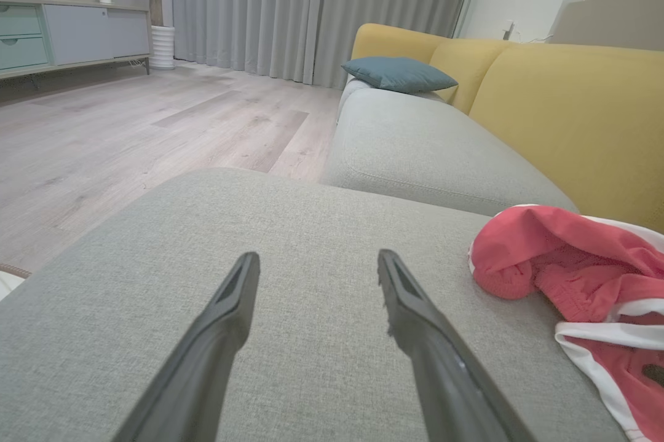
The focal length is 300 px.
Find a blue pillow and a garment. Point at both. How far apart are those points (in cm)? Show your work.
Blue pillow: pixel (396, 73), depth ≈ 152.3 cm
Garment: pixel (593, 277), depth ≈ 23.6 cm
Gap across the image ≈ 87.9 cm
Depth gap = 152.3 - 23.6 = 128.7 cm
Total distance = √(gap across the image² + depth gap²) = √(87.9² + 128.7²) = 155.9 cm
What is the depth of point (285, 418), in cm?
17.3
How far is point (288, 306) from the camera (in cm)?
23.8
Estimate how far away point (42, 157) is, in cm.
111.5
